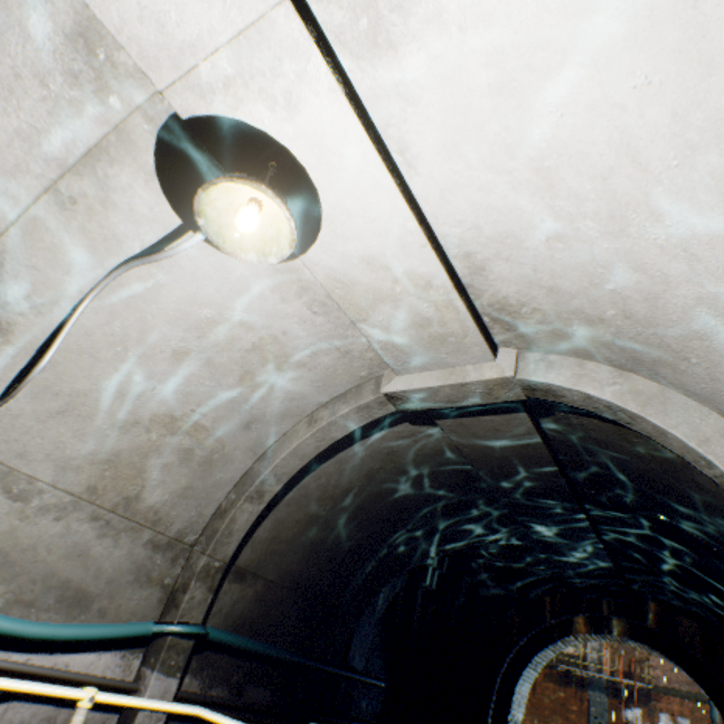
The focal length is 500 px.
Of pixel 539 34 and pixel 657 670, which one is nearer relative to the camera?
pixel 539 34

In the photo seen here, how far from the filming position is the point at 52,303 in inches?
121

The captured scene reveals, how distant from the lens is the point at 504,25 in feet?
6.05

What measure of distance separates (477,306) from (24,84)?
2758 mm

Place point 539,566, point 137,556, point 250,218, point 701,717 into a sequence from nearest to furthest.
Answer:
point 250,218, point 137,556, point 539,566, point 701,717

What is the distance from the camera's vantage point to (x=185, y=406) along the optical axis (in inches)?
151

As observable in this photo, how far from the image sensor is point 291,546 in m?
5.01

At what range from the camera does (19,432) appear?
3.15m

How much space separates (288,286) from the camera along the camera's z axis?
3.51 meters

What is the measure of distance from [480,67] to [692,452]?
86.8 inches

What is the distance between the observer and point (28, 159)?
2.69 meters

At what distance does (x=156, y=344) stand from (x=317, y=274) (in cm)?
128

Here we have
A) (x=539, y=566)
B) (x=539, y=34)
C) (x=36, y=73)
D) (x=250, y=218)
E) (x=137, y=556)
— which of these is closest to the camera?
(x=539, y=34)

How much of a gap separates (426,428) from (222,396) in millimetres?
1982

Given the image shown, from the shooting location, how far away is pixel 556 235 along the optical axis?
2.53 meters

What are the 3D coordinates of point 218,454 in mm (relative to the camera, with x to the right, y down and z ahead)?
(-1241, 807, 4165)

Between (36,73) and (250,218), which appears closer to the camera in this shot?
(250,218)

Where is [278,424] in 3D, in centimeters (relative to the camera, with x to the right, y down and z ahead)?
(-75, 57, 435)

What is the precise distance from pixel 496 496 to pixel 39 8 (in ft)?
18.7

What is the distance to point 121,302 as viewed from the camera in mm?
3275

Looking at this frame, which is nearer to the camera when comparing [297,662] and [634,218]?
[634,218]

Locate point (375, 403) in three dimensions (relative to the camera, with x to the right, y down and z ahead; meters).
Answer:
(0.10, 0.36, 4.16)

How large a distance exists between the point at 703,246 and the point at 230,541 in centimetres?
387
